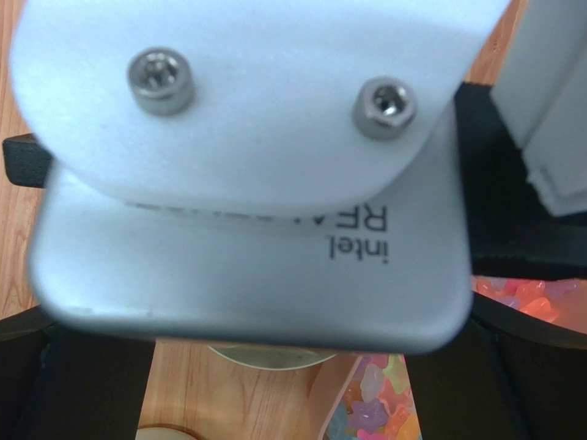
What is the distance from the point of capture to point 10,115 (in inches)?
7.28

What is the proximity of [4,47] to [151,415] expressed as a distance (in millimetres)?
203

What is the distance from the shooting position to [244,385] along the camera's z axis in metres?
0.219

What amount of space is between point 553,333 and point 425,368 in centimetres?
4.4

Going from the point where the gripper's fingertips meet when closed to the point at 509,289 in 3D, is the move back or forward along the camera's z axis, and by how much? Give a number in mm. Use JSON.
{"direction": "forward", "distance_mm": 71}

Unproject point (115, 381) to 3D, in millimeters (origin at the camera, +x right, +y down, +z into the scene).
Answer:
(-47, 43, 102)

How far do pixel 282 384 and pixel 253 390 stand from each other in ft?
0.055

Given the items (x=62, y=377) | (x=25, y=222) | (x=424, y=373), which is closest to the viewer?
(x=62, y=377)

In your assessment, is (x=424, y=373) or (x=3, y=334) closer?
(x=3, y=334)

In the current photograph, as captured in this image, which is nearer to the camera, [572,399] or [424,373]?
[572,399]

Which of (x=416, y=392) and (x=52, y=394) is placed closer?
(x=52, y=394)

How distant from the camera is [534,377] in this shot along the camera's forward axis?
65 mm

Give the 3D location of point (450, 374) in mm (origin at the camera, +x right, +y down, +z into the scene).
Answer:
(38, 38, 97)

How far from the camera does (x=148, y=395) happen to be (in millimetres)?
215

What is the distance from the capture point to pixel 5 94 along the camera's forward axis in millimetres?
183

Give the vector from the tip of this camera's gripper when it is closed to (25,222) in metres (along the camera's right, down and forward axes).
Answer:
(-0.130, -0.015, 0.044)

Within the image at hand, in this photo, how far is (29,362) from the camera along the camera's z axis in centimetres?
6.7

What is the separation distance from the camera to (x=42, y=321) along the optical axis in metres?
0.081

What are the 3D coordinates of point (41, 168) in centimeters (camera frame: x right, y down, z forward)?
(-5.7, -1.2, 8.7)

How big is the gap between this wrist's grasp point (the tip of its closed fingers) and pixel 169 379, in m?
0.115

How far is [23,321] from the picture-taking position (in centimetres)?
8.3

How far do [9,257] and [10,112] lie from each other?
73 mm

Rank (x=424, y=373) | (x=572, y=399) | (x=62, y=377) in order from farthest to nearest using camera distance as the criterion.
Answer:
(x=424, y=373)
(x=62, y=377)
(x=572, y=399)

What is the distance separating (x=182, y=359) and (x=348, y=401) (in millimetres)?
94

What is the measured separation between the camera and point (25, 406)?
6.7 centimetres

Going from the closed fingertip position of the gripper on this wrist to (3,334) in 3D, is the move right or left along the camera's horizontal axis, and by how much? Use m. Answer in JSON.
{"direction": "left", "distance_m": 0.050}

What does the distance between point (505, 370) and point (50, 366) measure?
0.085m
